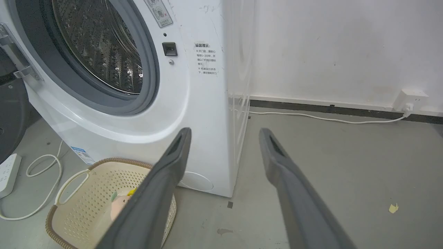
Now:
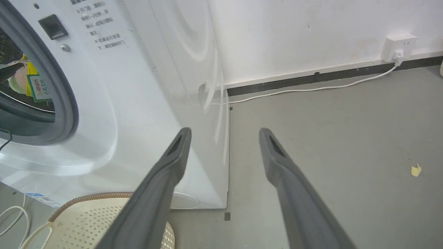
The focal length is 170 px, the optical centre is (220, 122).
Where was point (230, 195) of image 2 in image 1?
[235, 189]
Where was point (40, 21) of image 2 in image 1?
[163, 43]
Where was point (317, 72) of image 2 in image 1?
[332, 105]
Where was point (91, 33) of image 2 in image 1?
[198, 63]
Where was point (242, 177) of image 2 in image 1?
[248, 177]
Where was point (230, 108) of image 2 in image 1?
[249, 117]
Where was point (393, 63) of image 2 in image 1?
[402, 113]
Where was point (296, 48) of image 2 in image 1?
[319, 80]
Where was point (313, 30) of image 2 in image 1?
[338, 69]
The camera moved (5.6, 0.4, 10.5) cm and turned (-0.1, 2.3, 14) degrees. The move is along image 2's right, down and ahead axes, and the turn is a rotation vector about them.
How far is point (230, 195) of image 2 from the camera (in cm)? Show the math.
Match in image 1: (235, 189)
Lens distortion: small
Corrected for the turn = (235, 189) rotated by (0.1, -2.3, -14) degrees = (244, 184)
Parallax in x = 244 - 230 = 14 px
Pixels from centre = 244 - 220 = 24 px
Depth = (focal length * move right - pixels from centre * move ahead) / parallax = (170 * 5.6 - 24 * 10.5) / 14 = (952 - 252) / 14 = 700 / 14 = 50.0 cm
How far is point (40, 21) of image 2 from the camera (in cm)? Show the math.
Match in image 1: (163, 43)
Lens distortion: too large to triangulate
Depth by eye ~ 16.5 cm
